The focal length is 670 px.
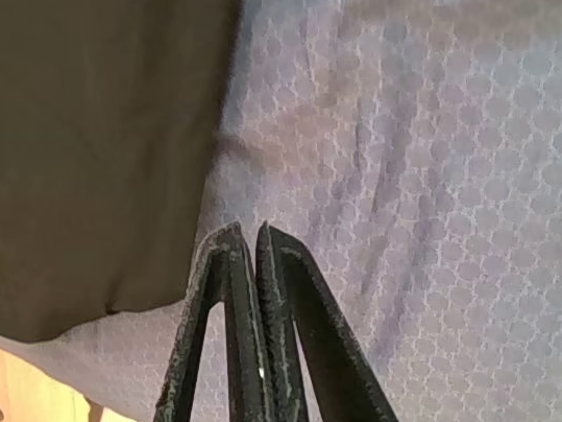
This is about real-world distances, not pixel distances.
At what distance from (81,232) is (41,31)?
0.080 m

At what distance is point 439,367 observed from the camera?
243 millimetres

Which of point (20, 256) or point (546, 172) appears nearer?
point (546, 172)

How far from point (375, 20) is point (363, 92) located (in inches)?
0.89

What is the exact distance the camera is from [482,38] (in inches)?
7.85

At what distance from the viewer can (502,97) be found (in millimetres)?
204

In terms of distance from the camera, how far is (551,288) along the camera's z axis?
8.55 inches

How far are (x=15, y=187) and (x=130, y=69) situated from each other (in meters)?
0.082

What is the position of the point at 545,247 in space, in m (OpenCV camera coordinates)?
(0.078, 0.011, 0.213)

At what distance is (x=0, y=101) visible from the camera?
0.260 metres

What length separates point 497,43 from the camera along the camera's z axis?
19.9cm

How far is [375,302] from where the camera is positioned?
0.246m

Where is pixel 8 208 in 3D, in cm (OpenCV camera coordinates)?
(-11.7, -0.1, 27.7)

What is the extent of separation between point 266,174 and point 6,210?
11.8 centimetres

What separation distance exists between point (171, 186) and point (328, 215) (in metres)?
0.060

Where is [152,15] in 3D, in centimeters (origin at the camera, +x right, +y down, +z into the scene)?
(-4.3, -6.5, 22.3)

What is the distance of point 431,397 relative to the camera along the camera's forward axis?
0.249 m

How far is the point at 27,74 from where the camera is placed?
0.250 metres

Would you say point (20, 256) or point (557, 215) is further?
point (20, 256)

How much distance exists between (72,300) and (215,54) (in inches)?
5.25
